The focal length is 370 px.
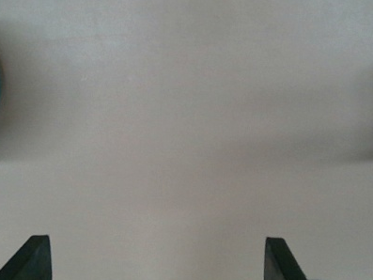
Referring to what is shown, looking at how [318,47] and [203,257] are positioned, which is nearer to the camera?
[318,47]

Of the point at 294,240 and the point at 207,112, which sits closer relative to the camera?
the point at 207,112

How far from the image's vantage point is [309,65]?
598 millimetres

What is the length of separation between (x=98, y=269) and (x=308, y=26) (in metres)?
0.568

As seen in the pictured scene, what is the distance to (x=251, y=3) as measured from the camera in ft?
1.890

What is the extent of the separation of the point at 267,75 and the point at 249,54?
4.6 cm

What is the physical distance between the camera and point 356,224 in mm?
663

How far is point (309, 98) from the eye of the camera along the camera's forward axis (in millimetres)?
611

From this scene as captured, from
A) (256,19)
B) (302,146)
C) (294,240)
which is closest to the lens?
(256,19)

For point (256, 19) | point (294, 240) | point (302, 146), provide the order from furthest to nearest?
point (294, 240) → point (302, 146) → point (256, 19)

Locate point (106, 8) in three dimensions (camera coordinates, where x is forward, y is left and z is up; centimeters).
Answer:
(57.8, 13.0, 21.3)

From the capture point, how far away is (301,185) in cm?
64.7

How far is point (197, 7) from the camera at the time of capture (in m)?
0.578

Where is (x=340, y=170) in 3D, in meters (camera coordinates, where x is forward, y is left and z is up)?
(0.640, -0.268, -0.053)

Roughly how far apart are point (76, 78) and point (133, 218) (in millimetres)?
266

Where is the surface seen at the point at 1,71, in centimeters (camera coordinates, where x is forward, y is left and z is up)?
(60.2, 31.2, 11.5)

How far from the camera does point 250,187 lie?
25.48 inches

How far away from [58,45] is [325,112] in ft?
1.510

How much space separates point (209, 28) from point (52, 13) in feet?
0.844

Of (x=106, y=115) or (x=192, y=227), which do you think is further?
(x=192, y=227)

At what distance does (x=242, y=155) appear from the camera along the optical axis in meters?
0.634

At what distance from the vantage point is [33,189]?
649 mm

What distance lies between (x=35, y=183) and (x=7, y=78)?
0.190m
